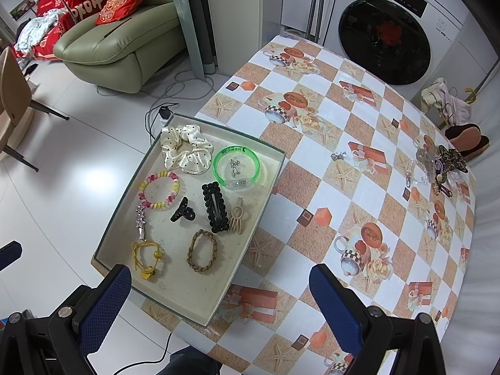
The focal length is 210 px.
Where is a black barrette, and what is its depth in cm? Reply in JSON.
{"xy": [215, 207], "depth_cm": 32.5}
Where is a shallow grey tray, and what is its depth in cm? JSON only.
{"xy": [258, 211], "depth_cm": 33.0}
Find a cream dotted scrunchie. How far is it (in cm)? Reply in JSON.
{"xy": [185, 148], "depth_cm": 35.6}
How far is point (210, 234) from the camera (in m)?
0.318
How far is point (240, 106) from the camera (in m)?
0.385
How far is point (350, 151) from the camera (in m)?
0.342
